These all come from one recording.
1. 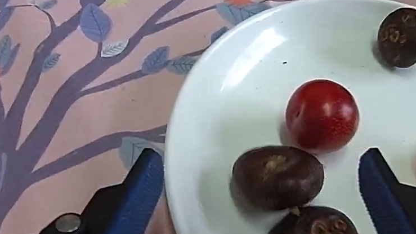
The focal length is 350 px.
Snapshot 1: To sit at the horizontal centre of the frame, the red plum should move left.
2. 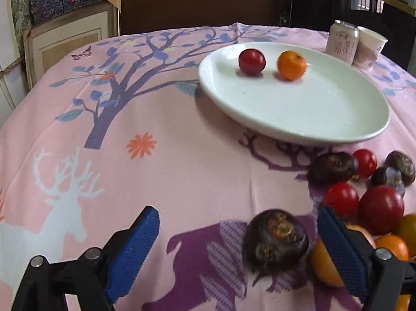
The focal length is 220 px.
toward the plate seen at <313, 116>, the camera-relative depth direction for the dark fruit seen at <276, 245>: farther
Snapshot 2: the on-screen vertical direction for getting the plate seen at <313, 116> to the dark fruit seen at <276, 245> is down
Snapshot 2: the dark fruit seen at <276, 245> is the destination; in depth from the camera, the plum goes closer
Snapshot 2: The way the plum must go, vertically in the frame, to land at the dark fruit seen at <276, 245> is down.
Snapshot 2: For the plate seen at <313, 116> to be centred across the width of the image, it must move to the left.
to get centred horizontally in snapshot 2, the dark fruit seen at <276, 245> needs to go left.
